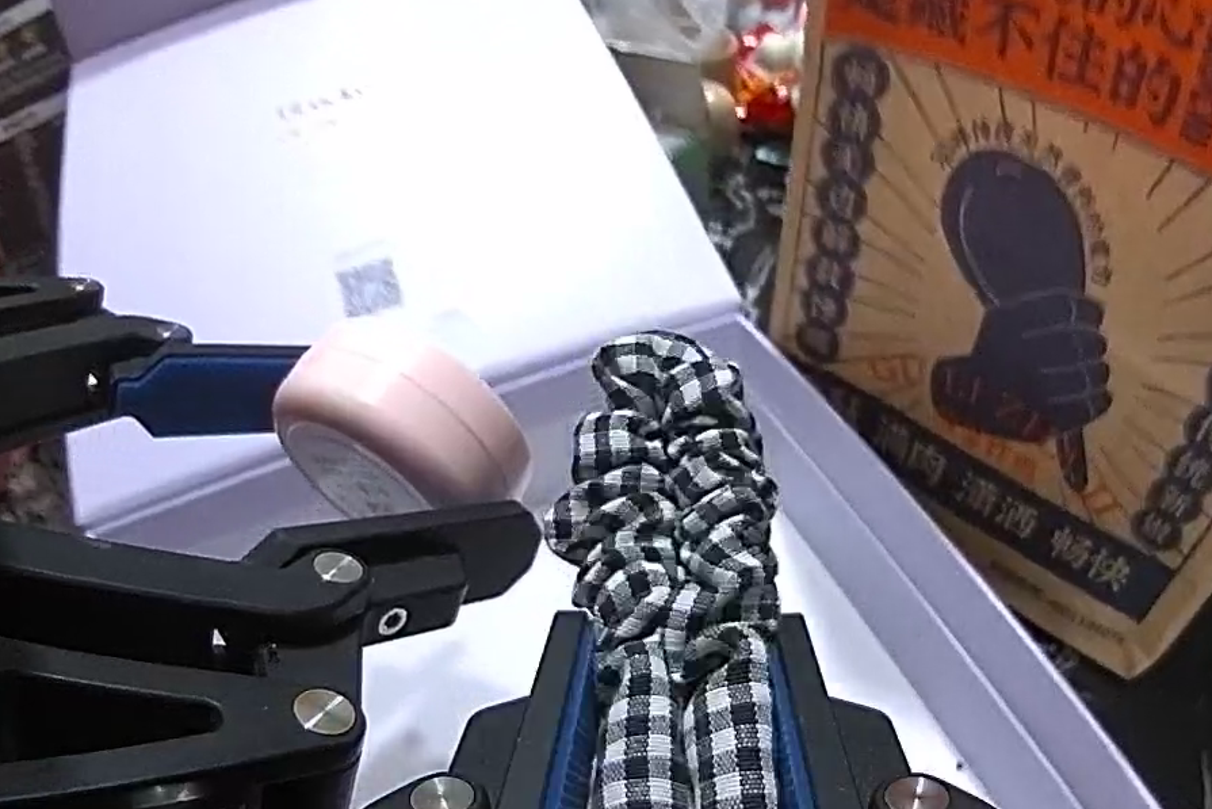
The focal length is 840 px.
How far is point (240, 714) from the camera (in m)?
0.074
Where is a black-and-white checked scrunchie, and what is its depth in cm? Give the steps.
Position in the image: (662, 521)
Edge pixels: (575, 602), (777, 599)
Span in pixels = √((777 − 575)² + (602 − 599)²) = 202 px
True span ≈ 2.9 cm
Depth = focal length × true span ÷ span in pixels = 840 × 2.9 ÷ 202 = 12.1 cm
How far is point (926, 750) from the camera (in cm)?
21.1
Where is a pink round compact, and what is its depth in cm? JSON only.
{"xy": [383, 416], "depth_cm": 13.4}
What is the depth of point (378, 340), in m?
0.141
